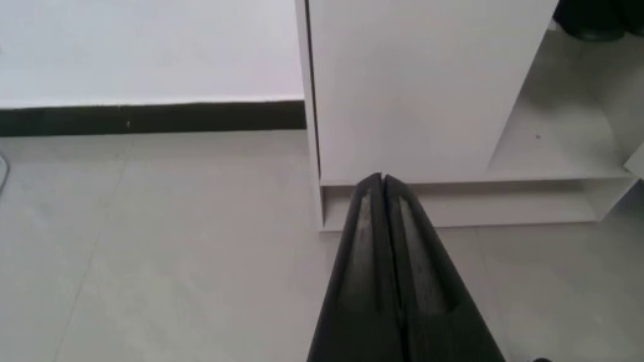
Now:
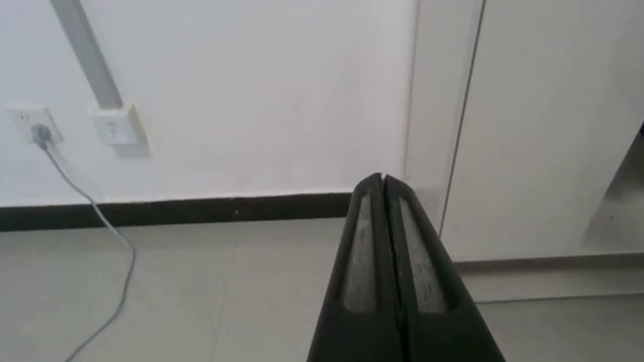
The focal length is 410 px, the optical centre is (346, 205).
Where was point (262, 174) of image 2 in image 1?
[143, 78]
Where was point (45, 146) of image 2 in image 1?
out of view
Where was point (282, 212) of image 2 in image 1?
[177, 124]
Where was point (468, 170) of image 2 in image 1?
[330, 75]
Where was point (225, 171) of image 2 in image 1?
[97, 75]
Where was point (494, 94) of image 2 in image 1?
out of view
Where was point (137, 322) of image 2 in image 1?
[1, 247]
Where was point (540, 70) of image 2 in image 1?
out of view
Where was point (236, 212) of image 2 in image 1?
[123, 124]
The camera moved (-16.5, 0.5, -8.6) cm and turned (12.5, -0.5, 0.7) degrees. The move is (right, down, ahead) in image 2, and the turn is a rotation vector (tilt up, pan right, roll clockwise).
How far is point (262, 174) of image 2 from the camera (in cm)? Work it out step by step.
In image 1: (143, 78)
Lens distortion: small
With the camera's turn undone = (143, 78) rotated by (-12.5, 0.5, -0.7) degrees = (155, 174)
Shift in x = 155 - 262 = -107 px
Pixels from centre = 155 - 346 = -191 px
Depth = (focal length * move right - pixels from centre * move ahead) / shift = (410 * (-16.5) - (-191) * (-8.6)) / (-107) = (-6765 - 1642.6) / (-107) = -8407.6 / (-107) = 78.6 cm
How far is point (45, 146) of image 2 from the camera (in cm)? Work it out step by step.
In image 1: out of view, so can't triangulate
Depth by eye: about 70.3 cm
